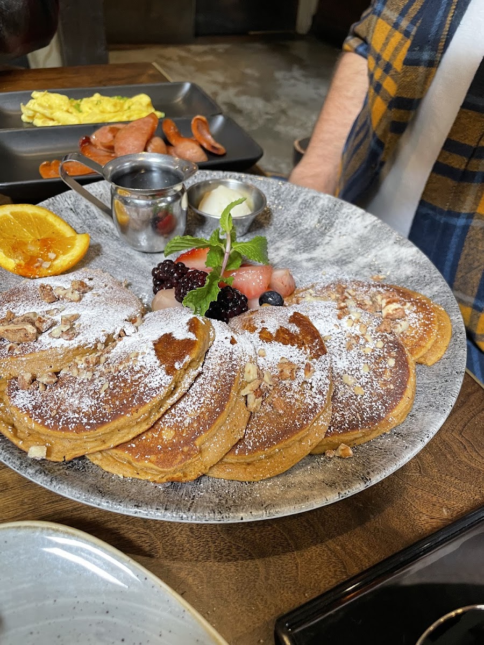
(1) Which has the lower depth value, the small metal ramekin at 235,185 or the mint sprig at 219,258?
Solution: the mint sprig
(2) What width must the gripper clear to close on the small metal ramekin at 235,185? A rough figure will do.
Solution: approx. 6 cm
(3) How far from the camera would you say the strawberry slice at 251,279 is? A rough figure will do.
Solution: approx. 43 cm
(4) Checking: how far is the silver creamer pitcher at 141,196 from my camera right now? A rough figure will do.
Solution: approx. 45 cm
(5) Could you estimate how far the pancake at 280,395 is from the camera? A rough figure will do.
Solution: approx. 34 cm
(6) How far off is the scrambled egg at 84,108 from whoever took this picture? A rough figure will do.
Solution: approx. 67 cm
